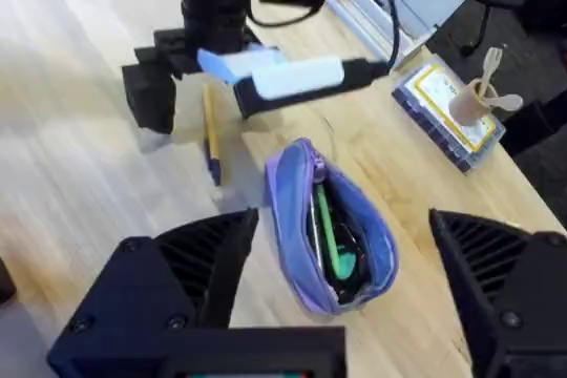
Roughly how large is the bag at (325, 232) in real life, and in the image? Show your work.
Real size: about 20.7 cm
Edges: (280, 153), (365, 302)
Apparent size = sqrt((365 - 280)^2 + (302 - 153)^2) = 172 px
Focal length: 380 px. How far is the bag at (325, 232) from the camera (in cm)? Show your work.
Depth = focal length * real size / apparent size = 380 * 20.7 / 172 = 45.7 cm
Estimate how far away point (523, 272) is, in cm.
12.0
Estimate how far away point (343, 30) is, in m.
0.68
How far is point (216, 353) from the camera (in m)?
0.10
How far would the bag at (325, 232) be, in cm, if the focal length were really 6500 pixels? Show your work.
Depth = focal length * real size / apparent size = 6500 * 20.7 / 172 = 782.3 cm
